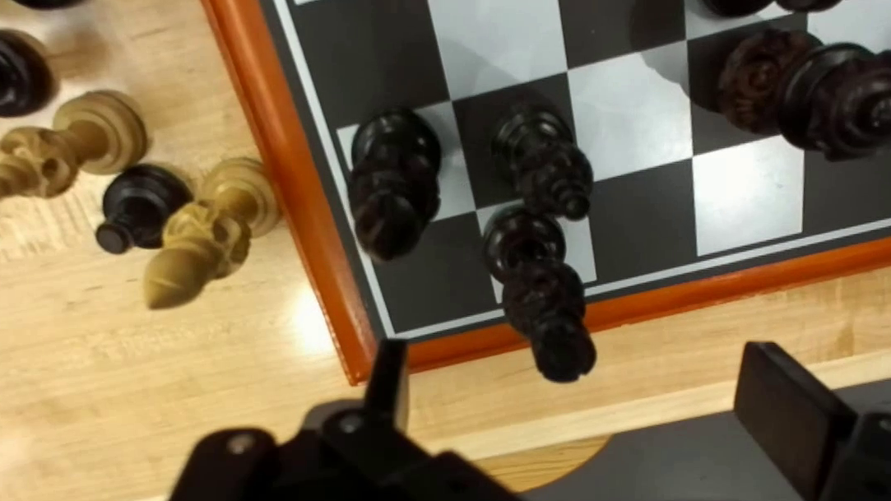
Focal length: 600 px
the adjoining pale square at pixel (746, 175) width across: 40 millimeters
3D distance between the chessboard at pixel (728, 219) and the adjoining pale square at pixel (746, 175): 17 millimeters
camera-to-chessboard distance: 226 millimeters
